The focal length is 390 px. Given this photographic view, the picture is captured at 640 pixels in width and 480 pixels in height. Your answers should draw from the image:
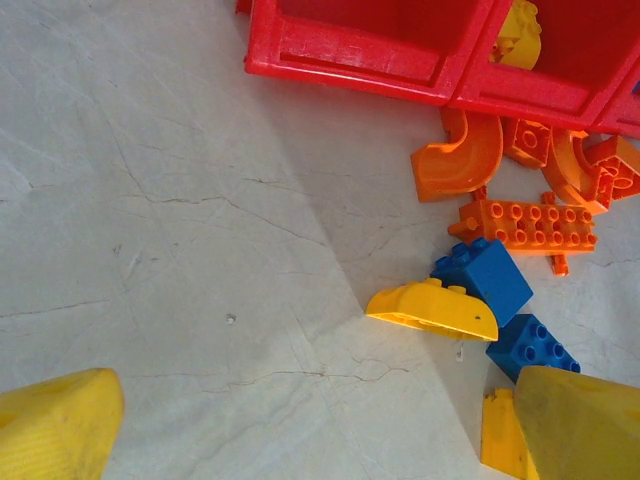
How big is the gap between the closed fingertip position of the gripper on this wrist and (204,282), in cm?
11.0

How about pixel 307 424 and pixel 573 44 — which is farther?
pixel 573 44

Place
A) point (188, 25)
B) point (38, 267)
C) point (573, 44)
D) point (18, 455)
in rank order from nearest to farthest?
point (18, 455)
point (38, 267)
point (188, 25)
point (573, 44)

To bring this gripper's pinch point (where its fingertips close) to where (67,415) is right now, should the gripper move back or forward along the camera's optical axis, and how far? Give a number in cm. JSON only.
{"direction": "back", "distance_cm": 1.9}

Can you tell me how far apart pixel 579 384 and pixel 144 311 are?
162mm

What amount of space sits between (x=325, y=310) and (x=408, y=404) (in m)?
0.07

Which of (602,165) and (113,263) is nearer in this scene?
(113,263)

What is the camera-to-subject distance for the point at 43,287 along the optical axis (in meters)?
0.16

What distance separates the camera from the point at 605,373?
27.2 centimetres

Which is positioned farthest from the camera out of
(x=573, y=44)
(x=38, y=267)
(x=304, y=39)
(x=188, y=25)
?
(x=573, y=44)

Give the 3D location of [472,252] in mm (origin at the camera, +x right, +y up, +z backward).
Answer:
(89, -6, -219)

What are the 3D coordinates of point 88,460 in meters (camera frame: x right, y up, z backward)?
(-0.047, -0.046, -0.081)

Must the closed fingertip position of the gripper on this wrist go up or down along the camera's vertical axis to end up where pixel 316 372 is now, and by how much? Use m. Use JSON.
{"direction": "down", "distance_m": 0.031}

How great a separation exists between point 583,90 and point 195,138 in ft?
0.81

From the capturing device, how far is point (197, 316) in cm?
18.3

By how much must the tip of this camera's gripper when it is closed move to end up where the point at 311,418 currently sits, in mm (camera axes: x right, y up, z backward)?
(-2, -52, -100)

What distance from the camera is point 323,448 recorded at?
7.54 inches

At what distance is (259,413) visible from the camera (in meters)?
0.18

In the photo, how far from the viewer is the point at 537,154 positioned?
0.27 m

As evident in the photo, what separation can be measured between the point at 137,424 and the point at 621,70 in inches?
13.30

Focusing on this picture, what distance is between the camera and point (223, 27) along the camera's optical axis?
21.9 cm

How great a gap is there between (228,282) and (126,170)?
0.235ft

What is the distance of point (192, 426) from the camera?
17.3 centimetres

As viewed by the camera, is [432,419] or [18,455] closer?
[18,455]

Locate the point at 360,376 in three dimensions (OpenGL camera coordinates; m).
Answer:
(0.024, -0.071, -0.206)

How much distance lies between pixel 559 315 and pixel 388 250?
0.14 meters

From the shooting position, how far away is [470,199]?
258 millimetres
